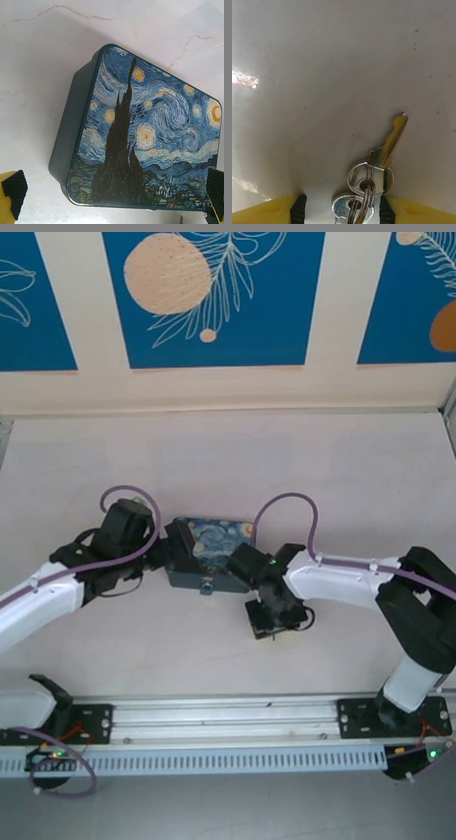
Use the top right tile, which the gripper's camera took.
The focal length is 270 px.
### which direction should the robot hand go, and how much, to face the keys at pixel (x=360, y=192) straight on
Right by 0.2 inches, up by 0.4 inches

